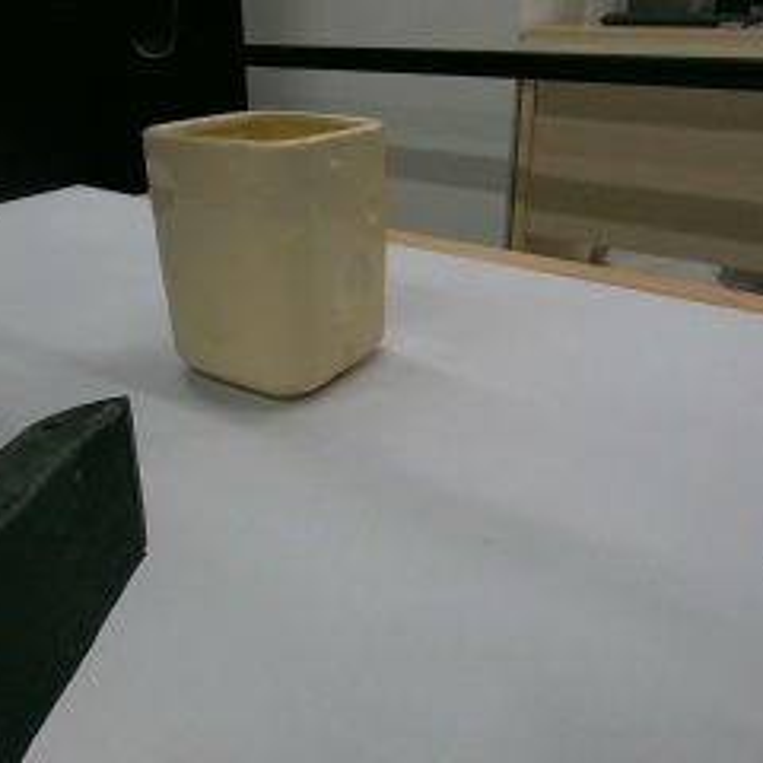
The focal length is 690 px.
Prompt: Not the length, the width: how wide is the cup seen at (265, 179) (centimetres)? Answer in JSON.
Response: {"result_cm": 9.6}

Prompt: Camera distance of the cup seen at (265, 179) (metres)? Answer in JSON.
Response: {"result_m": 0.252}

